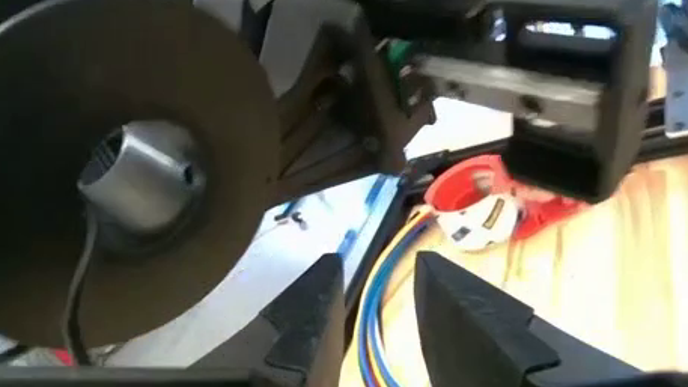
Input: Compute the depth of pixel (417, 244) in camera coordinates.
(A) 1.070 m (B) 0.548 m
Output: B
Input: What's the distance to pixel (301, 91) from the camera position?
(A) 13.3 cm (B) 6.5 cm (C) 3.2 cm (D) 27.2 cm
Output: A
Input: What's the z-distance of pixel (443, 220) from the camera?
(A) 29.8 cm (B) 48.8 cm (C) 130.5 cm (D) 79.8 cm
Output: B
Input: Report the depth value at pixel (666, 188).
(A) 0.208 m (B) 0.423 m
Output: B
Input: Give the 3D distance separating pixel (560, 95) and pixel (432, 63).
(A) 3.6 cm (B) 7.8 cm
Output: A
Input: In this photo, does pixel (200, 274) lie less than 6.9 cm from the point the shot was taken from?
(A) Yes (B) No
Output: B
